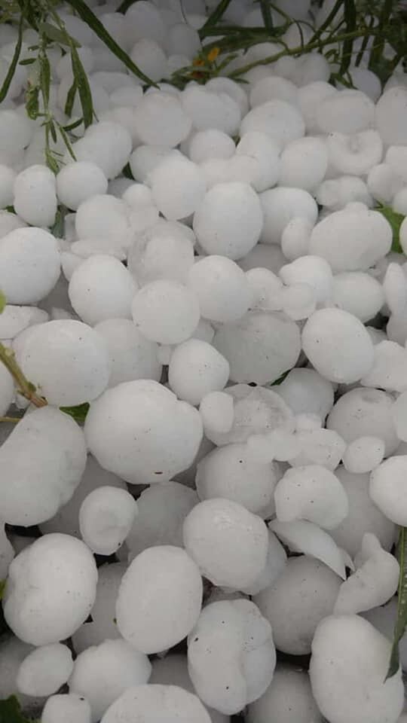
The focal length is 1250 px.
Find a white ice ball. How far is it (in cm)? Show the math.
Pixel: (155, 607)
Opposite edges: (142, 651), (175, 547)
Size in pixels = √((175 − 142)² + (651 − 547)²) = 109 px
Actual size ≈ 3.7 cm
Depth = focal length × actual size ÷ size in pixels = 1250 × 3.7 ÷ 109 = 42.4 cm
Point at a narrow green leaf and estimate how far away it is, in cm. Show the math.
Pixel: (82, 87)
Opposite edges: (73, 46), (90, 124)
Size in pixels = √((90 − 73)² + (124 − 46)²) = 80 px
Actual size ≈ 3.7 cm
Depth = focal length × actual size ÷ size in pixels = 1250 × 3.7 ÷ 80 = 57.8 cm
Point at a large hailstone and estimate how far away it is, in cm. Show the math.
Pixel: (143, 432)
Opposite edges: (86, 419), (199, 444)
Size in pixels = √((199 − 86)² + (444 − 419)²) = 116 px
Actual size ≈ 4.2 cm
Depth = focal length × actual size ÷ size in pixels = 1250 × 4.2 ÷ 116 = 45.3 cm
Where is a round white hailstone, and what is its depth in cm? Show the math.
Pixel: (231, 655)
Opposite edges: (228, 714), (234, 601)
Size in pixels = √((234 − 228)² + (714 − 601)²) = 113 px
Actual size ≈ 3.9 cm
Depth = focal length × actual size ÷ size in pixels = 1250 × 3.9 ÷ 113 = 43.1 cm
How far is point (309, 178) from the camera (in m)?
0.580
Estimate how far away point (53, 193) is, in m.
0.545
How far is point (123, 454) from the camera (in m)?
0.445
